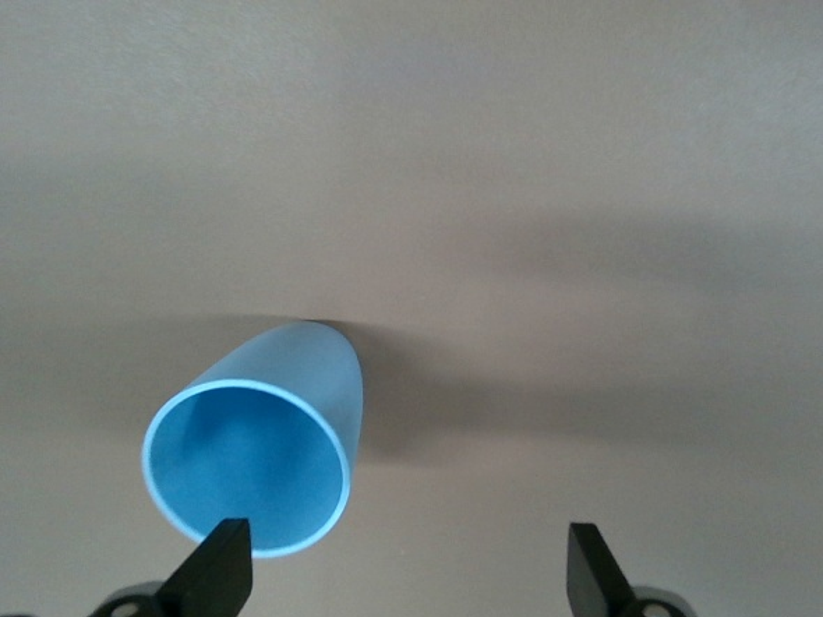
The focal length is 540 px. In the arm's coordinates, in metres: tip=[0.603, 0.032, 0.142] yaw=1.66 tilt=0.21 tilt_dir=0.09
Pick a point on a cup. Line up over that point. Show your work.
Cup: pixel (267, 434)
Spot straight below the gripper: (427, 360)
Gap right in the image ≈ -0.083 m
Gap up in the image ≈ -0.028 m
Image right, in the arm's axes = (cos(yaw), sin(yaw)) = (cos(1.66), sin(1.66)) = (-0.089, 0.996)
Image up, in the arm's axes = (-sin(yaw), cos(yaw)) = (-0.996, -0.089)
Move = gap right × image right + gap up × image up = -0.083 × (-0.089, 0.996) + (-0.028) × (-0.996, -0.089) = (0.035, -0.080) m
New position = tip + move = (0.603, 0.032) + (0.035, -0.080) = (0.638, -0.048) m
Distance to move = √(0.035² + (-0.080)²) = 0.087 m
Lined up before moving (within 0.02 m)? 0.087 ≥ 0.02, so no
